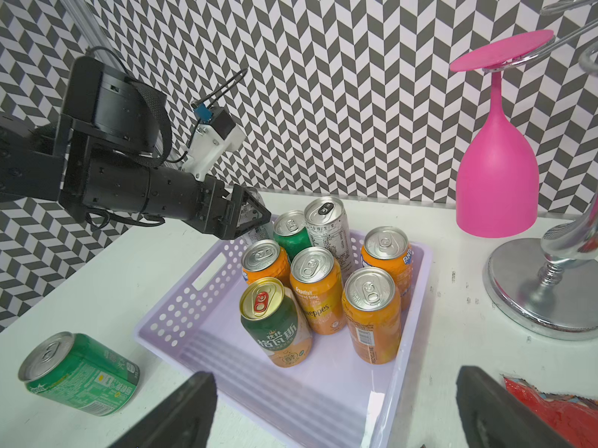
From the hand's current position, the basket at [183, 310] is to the left.
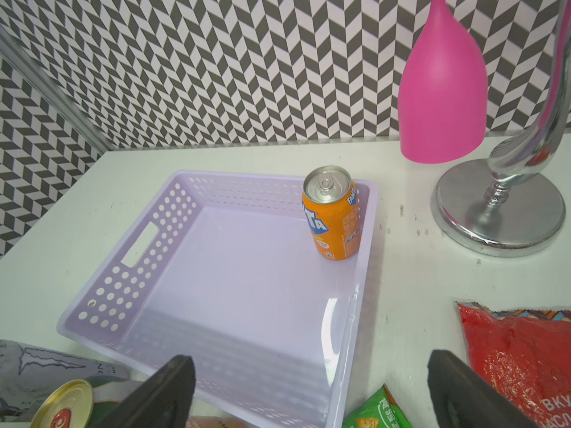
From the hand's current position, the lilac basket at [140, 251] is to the left.
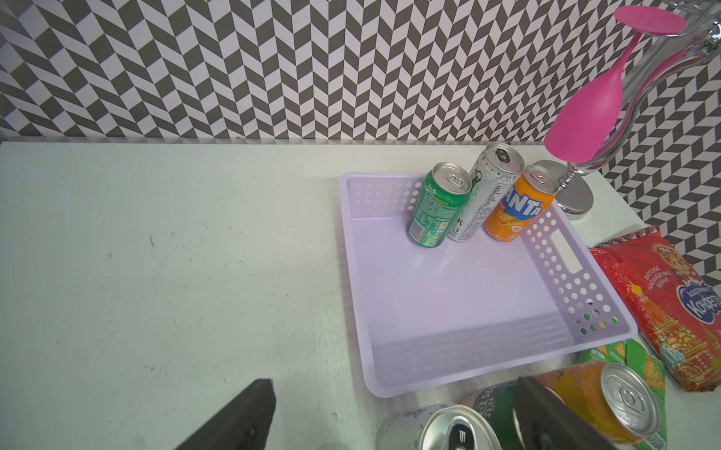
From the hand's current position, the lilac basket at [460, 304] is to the right.
